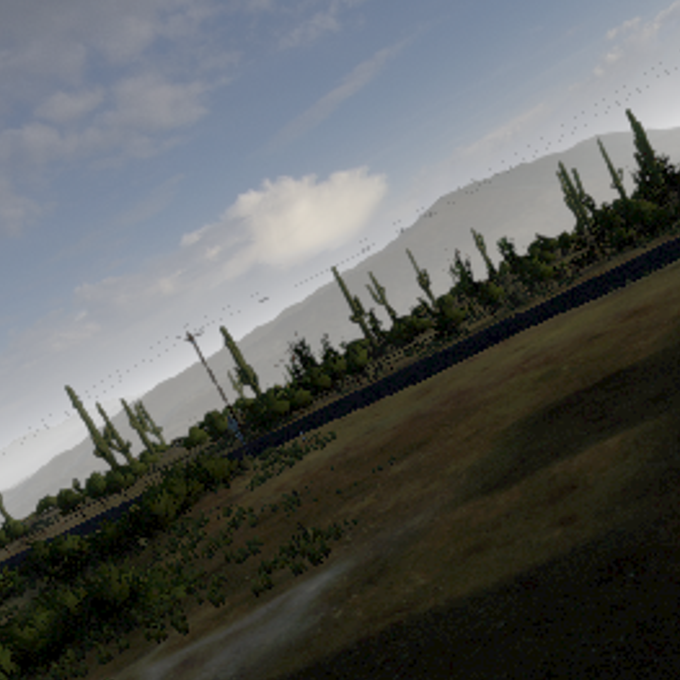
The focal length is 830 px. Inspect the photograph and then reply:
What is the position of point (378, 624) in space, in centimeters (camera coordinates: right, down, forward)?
(67, 460, 1318)

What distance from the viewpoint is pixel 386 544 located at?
17121mm

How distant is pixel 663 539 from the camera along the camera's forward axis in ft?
32.6

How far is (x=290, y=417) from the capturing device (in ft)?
178

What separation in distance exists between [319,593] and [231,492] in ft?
66.0

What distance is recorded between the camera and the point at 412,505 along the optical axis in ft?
62.6

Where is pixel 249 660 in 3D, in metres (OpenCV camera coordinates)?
(-1.54, 5.83, 15.21)

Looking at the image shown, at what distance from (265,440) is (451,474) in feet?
102

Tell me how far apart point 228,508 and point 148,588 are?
862 centimetres

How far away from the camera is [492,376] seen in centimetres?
2969

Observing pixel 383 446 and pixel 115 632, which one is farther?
pixel 383 446

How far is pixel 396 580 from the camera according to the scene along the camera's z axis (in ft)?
48.0

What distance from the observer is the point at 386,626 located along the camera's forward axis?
42.2ft

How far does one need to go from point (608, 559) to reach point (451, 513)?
20.4ft

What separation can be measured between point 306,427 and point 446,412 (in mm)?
17271

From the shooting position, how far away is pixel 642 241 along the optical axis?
141 ft

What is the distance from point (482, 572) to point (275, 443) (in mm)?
32984

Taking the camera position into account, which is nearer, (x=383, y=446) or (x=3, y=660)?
(x=3, y=660)

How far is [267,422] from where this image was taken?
184 feet

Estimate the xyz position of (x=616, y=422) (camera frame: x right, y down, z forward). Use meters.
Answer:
(5.68, 1.73, 16.16)
